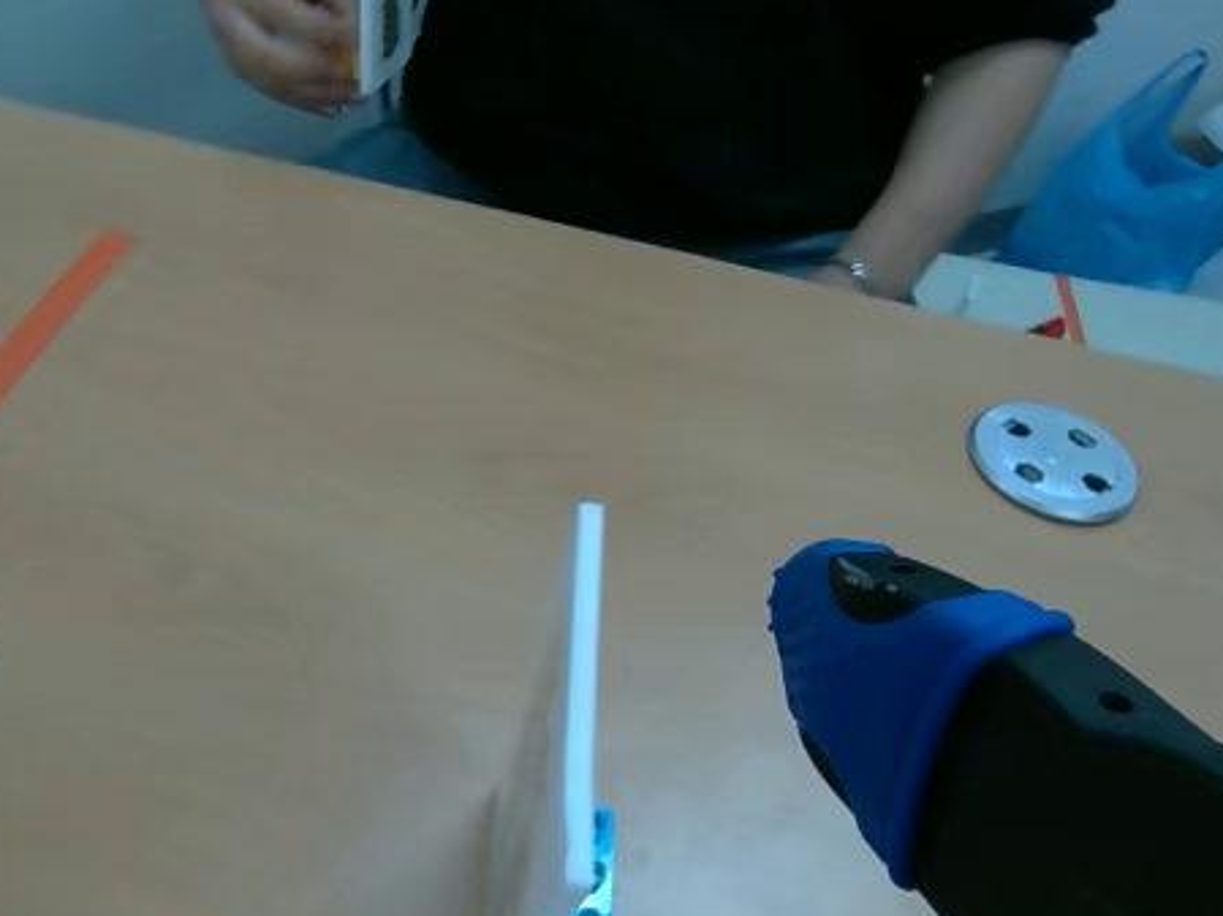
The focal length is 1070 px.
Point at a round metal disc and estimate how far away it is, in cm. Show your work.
Location: (1047, 460)
Edges: (974, 422), (1132, 501)
Apparent size = sqrt((1132 - 974)^2 + (501 - 422)^2) = 177 px
Real size: about 7.9 cm
Depth = focal length * real size / apparent size = 1070 * 7.9 / 177 = 47.8 cm
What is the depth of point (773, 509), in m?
0.475
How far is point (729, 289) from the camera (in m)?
0.571
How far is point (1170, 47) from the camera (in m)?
1.012
